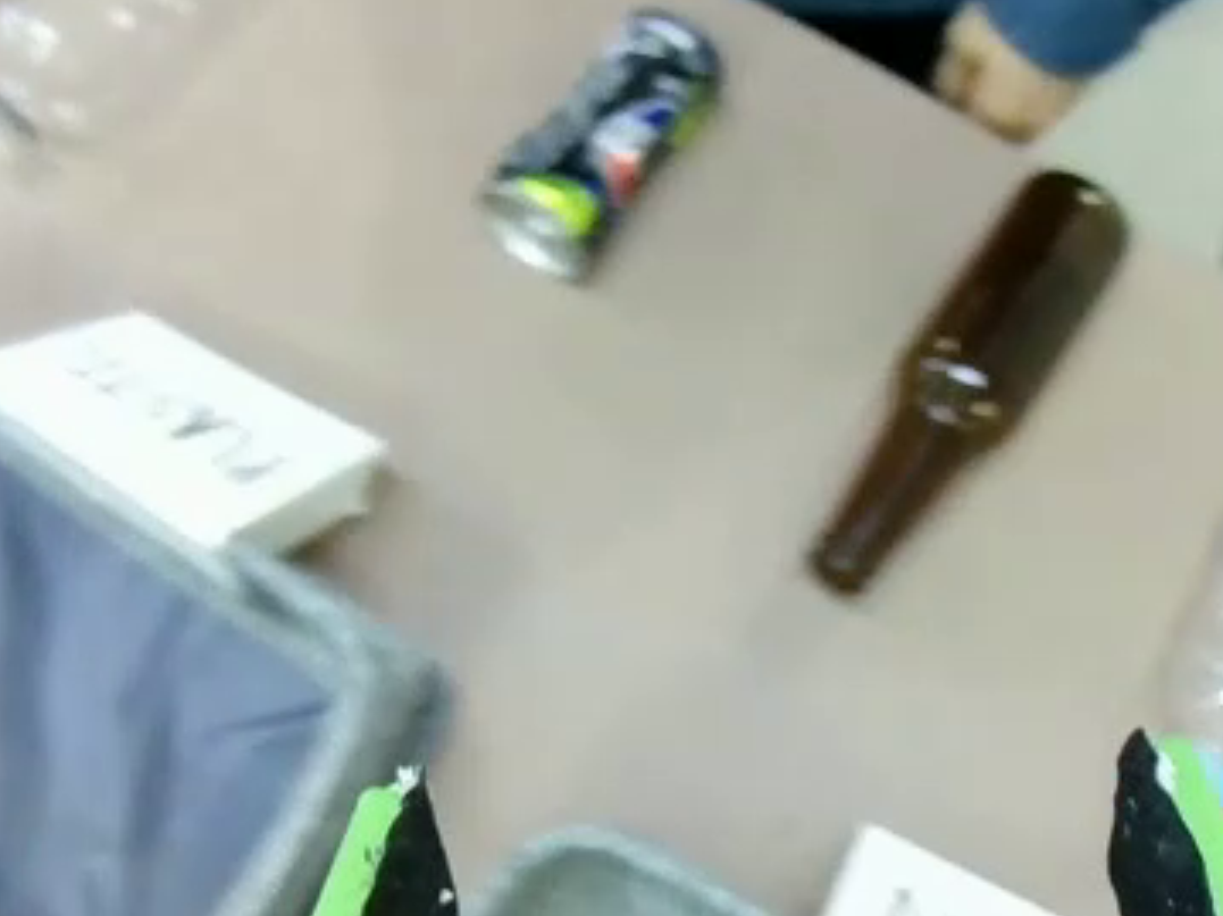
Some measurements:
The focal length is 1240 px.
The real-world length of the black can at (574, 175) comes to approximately 12.1 cm.
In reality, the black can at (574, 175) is 4.6 cm wide.
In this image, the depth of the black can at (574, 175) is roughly 47.2 cm.
